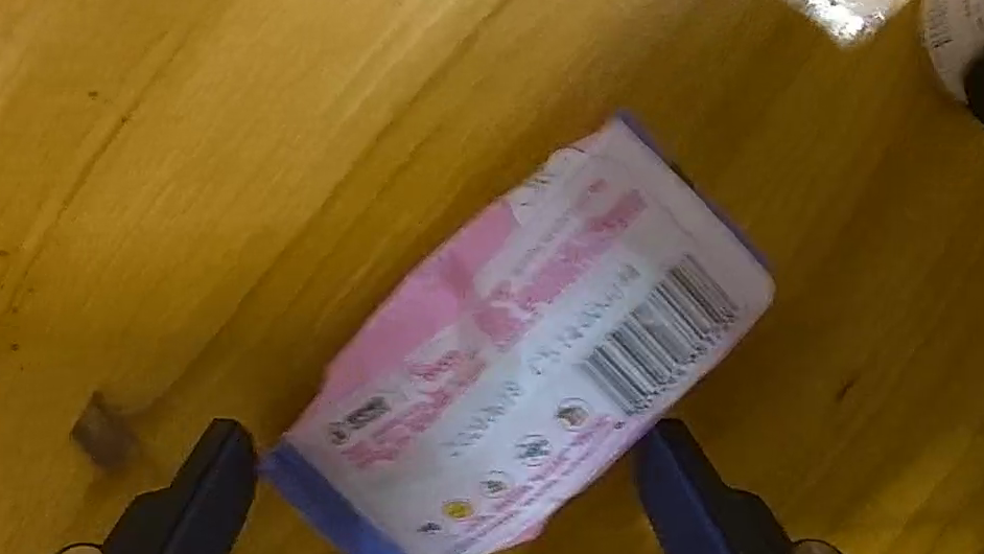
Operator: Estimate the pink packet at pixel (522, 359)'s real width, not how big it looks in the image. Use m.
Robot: About 0.05 m.
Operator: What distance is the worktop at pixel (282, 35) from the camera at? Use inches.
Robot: About 5 in.
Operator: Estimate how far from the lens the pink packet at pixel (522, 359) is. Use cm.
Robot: About 10 cm.
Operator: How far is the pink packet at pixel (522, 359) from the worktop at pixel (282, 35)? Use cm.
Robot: About 8 cm.
